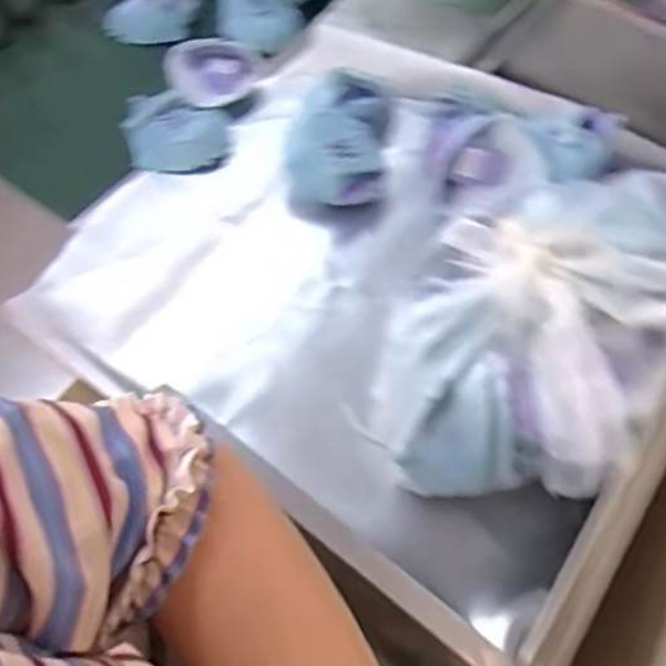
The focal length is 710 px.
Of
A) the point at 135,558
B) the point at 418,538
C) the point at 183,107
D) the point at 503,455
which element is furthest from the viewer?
the point at 183,107

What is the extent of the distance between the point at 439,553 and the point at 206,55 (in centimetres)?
77.5

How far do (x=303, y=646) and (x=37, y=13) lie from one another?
121.4 centimetres

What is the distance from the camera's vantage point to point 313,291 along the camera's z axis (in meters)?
0.83

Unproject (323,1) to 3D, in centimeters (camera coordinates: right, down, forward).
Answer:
(-1.5, -55.8, 115.3)

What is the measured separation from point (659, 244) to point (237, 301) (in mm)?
458

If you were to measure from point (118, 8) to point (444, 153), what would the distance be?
0.61m

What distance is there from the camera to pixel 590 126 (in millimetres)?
838

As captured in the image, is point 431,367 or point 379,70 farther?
point 379,70

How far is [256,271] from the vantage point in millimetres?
862

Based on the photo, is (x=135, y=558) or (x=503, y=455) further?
(x=503, y=455)

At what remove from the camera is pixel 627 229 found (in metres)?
0.64

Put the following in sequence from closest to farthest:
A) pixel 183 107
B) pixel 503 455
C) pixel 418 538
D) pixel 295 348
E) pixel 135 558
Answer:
pixel 135 558, pixel 503 455, pixel 418 538, pixel 295 348, pixel 183 107

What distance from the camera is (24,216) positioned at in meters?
1.00

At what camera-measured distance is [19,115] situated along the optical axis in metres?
1.06

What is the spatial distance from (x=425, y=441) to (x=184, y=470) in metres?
0.37

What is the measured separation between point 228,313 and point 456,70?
1.540ft

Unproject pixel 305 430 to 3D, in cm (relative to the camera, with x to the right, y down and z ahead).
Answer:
(-2.8, 9.7, 73.3)

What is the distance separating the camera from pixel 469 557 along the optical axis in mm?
666

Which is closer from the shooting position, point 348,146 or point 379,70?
point 348,146

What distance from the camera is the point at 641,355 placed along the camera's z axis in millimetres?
630

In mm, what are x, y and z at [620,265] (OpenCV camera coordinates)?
(246, -59, 614)

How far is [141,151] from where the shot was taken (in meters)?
0.92
